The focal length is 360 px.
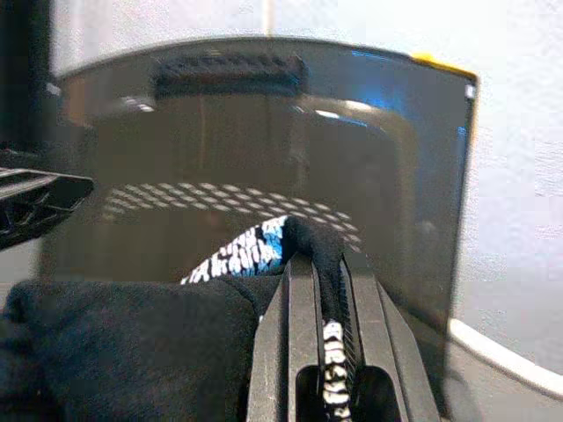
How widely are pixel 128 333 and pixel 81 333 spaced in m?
0.012

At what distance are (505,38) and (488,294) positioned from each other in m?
0.326

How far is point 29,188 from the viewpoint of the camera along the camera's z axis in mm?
178

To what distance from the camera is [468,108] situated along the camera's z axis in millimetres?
280

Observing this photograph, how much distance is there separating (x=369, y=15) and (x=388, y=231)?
349 millimetres

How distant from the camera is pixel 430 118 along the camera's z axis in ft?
0.932

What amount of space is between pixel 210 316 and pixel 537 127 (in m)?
0.513

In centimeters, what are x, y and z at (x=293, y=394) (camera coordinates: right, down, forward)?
(0.2, 3.3, 6.2)

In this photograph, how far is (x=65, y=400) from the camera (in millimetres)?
78

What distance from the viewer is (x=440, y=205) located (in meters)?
0.286

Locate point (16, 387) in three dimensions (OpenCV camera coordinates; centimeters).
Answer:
(-6.1, 4.2, 8.3)

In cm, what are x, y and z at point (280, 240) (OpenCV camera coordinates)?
(-0.1, 1.1, 11.7)

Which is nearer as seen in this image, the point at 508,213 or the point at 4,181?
the point at 4,181

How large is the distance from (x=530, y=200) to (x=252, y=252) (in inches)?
18.43

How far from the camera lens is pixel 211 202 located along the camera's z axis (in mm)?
338

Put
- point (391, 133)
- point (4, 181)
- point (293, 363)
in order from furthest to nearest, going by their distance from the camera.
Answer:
point (391, 133) > point (4, 181) > point (293, 363)

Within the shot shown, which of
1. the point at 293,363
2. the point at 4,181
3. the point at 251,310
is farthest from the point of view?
the point at 4,181

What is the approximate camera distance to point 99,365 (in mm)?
77

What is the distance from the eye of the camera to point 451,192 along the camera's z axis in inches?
11.19

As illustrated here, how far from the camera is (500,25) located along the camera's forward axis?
442 millimetres

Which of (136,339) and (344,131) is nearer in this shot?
(136,339)

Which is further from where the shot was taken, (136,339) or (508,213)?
(508,213)
